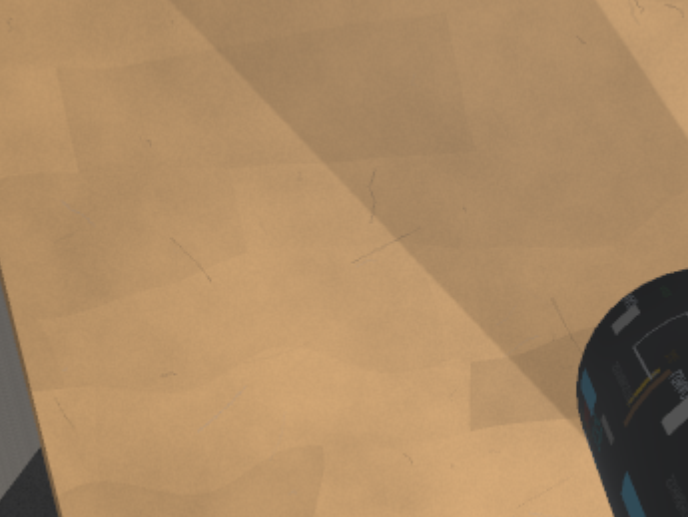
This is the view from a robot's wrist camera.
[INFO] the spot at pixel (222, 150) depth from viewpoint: 29.1 cm
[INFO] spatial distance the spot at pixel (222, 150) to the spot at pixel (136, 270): 4.0 cm
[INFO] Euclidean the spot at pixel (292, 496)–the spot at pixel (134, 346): 6.1 cm
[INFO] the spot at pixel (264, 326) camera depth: 30.3 cm
